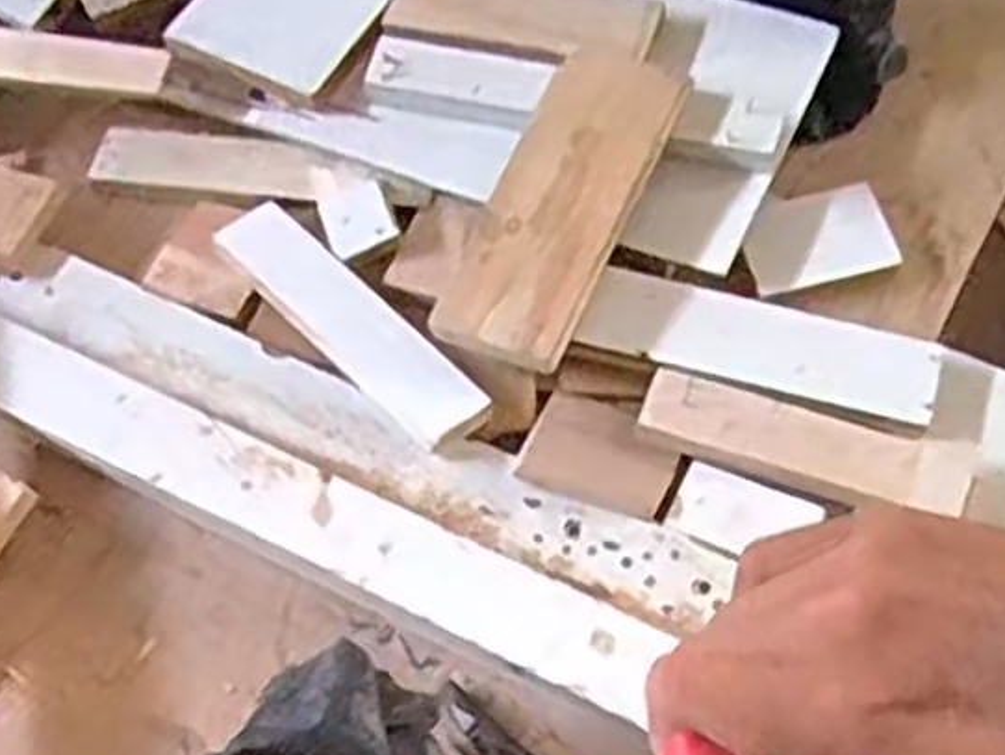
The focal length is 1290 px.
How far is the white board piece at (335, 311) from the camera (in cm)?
81.3
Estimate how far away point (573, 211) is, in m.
0.795
